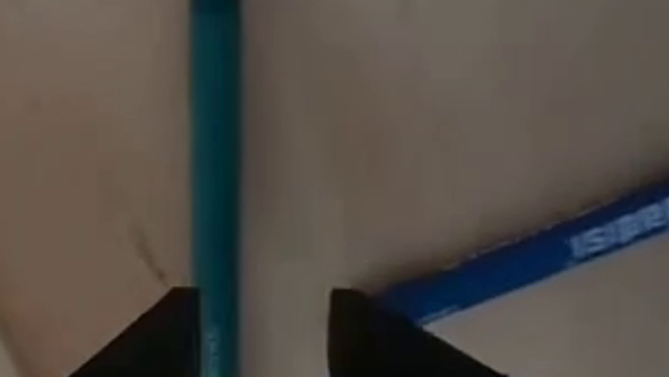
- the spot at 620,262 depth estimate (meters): 0.137
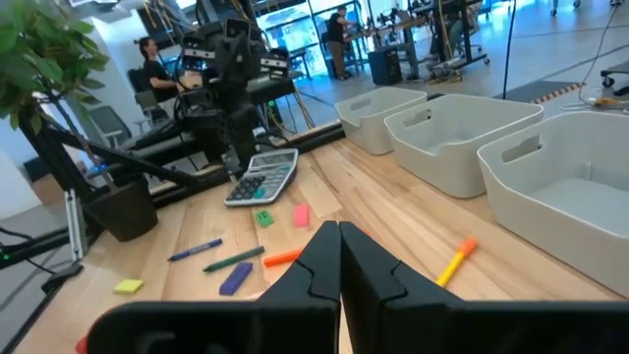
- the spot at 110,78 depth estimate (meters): 4.320
